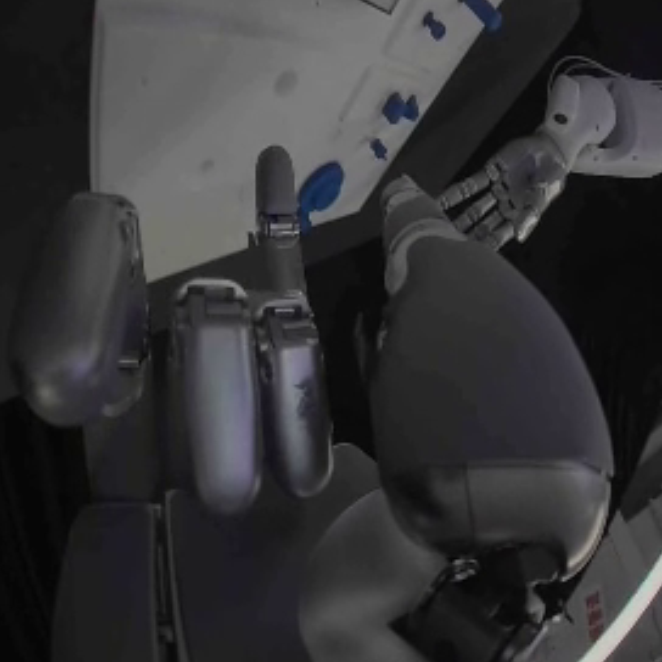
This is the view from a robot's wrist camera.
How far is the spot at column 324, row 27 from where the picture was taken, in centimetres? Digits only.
18.6
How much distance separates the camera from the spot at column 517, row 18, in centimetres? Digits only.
31.9
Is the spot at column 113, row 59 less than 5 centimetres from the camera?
no
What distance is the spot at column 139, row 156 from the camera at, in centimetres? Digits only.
16.5
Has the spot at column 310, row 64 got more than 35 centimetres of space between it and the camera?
no
